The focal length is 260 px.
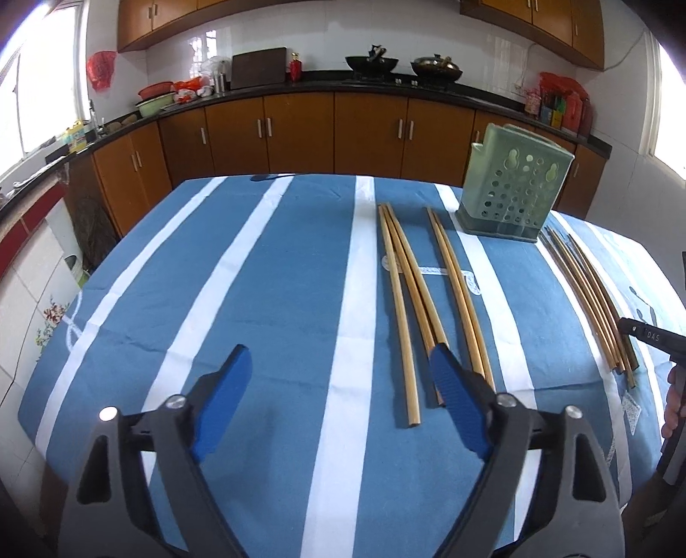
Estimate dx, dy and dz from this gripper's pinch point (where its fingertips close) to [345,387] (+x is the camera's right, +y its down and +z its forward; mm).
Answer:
(2, 34, 30)

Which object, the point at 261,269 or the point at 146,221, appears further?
the point at 146,221

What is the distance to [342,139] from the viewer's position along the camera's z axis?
124.7 centimetres

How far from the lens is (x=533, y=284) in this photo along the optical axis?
0.236 m

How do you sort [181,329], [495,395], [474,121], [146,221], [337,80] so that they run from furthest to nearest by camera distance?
[337,80] → [474,121] → [146,221] → [181,329] → [495,395]

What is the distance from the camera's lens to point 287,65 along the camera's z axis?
132.6 centimetres

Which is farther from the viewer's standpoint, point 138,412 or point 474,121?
point 474,121

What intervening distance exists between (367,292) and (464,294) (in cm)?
8.8

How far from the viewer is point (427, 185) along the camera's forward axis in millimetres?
393

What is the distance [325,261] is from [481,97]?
1.973m

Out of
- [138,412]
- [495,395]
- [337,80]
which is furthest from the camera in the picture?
[337,80]

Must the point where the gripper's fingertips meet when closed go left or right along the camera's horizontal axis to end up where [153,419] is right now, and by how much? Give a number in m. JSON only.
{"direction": "left", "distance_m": 0.056}

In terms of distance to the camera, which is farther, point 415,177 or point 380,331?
point 415,177

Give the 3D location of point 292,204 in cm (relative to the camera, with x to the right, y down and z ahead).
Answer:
(-6.6, -10.0, 33.5)

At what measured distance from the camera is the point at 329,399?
0.506 ft

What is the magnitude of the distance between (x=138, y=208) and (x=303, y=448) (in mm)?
1648

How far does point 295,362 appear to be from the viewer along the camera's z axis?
0.568ft

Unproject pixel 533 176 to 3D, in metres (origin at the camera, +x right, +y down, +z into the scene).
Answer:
(0.224, -0.121, 0.230)

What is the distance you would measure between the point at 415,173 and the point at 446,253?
1.261 metres

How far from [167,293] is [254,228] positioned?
0.126 metres

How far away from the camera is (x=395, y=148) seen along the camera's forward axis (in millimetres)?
1256

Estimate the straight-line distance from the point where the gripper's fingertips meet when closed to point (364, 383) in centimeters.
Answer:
4.9

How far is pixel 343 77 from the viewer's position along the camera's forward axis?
1379 mm

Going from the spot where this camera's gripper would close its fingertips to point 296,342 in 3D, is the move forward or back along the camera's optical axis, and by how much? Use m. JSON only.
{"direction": "forward", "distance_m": 0.055}

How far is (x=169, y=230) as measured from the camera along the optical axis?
29.4 centimetres

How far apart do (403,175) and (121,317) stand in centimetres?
143.8

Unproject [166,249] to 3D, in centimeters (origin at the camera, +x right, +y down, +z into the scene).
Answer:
(-21.0, -3.7, 26.4)
